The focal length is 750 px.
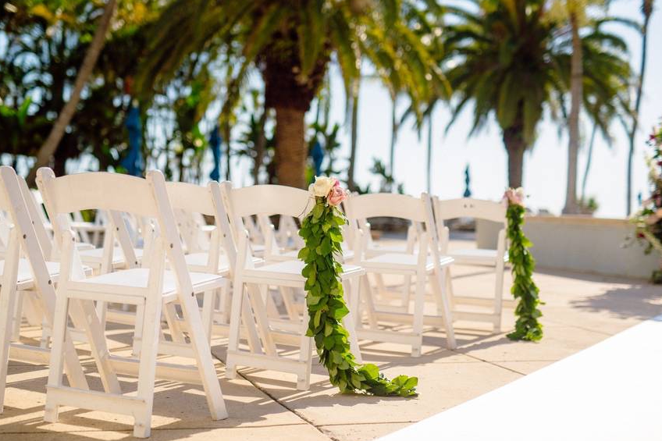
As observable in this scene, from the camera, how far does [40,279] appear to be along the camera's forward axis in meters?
3.32

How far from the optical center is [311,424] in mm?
3310

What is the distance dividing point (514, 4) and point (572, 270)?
11200 millimetres

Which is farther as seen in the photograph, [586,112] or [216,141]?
[586,112]

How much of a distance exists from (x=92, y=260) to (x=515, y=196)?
3.34 m

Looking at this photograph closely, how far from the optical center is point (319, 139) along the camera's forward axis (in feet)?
80.2

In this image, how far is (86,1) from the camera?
67.1 ft

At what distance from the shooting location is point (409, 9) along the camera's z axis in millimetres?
13036

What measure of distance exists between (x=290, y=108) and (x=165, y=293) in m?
10.4

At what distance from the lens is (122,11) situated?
1990 cm

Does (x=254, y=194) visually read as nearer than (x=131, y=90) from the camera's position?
Yes

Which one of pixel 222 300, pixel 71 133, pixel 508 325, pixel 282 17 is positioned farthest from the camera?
pixel 71 133

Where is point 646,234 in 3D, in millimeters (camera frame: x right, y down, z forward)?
(4411, 196, 10580)

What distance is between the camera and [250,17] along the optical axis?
1264 centimetres

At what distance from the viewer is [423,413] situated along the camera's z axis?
3.55m

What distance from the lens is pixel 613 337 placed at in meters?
5.93

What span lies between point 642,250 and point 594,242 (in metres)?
0.95

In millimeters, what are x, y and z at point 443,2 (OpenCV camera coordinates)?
(3239, -6300, 21716)

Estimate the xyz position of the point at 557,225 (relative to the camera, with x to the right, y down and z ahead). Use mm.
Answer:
(3949, 81, 13203)

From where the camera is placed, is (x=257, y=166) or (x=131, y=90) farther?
(x=257, y=166)

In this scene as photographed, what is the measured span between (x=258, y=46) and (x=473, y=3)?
12.1m

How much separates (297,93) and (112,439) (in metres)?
10.6

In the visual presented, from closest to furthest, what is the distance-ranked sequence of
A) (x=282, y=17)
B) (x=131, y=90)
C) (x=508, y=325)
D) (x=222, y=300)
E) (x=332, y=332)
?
(x=332, y=332) < (x=222, y=300) < (x=508, y=325) < (x=282, y=17) < (x=131, y=90)
